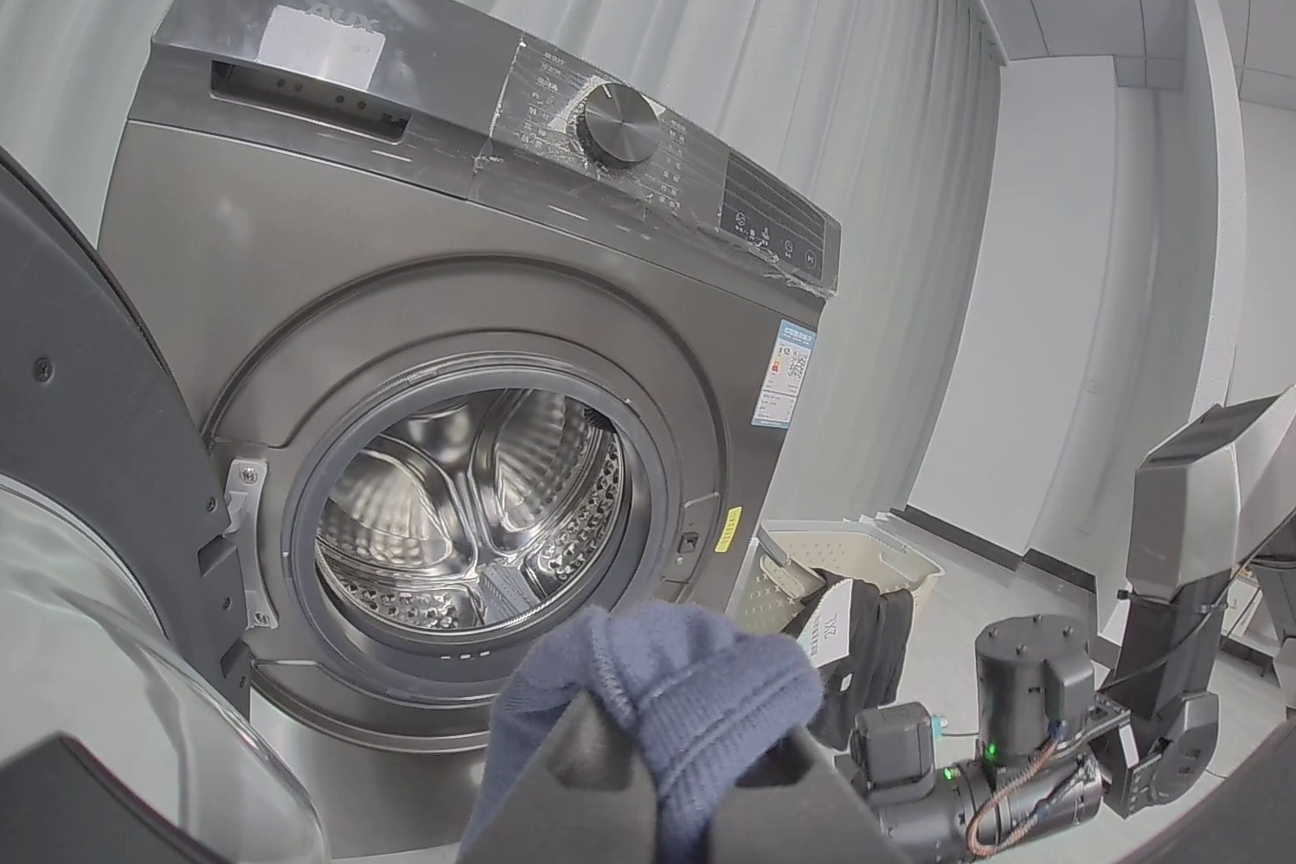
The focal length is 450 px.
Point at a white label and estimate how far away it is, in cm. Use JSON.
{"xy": [792, 348], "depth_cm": 46.9}
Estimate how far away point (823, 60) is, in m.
1.149
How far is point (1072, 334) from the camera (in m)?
1.750
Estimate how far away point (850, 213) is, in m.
1.377
